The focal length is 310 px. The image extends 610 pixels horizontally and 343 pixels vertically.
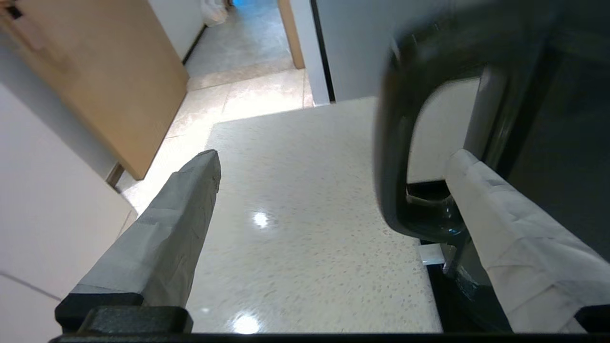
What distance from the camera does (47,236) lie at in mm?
1215

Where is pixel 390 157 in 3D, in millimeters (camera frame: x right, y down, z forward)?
(49, -11, 175)

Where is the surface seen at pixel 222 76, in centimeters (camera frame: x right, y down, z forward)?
(-75.4, -93.1, 285.5)

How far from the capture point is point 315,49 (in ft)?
5.49

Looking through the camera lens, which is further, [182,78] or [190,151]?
[182,78]

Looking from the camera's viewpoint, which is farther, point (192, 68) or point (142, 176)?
point (192, 68)

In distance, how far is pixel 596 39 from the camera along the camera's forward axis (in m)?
0.11

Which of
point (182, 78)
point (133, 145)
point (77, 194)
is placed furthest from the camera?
point (182, 78)

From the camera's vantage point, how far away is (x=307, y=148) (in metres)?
0.46

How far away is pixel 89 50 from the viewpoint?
1702 mm

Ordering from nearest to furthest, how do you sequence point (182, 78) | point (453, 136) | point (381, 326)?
point (381, 326) < point (453, 136) < point (182, 78)

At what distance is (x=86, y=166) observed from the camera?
1450 millimetres

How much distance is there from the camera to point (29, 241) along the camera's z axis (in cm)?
114.7

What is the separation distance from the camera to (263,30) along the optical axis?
3.48 meters

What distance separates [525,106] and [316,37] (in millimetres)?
1632

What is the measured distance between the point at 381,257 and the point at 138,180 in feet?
6.67

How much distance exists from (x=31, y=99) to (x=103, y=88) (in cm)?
36.9

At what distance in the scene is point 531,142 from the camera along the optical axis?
0.15 meters

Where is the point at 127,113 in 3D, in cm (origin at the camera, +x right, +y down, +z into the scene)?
(-110.8, -40.2, 193.4)

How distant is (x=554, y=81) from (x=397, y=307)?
0.744 feet

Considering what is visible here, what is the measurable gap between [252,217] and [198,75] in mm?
2966

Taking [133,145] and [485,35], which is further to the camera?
[133,145]

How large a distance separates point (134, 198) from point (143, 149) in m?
0.35
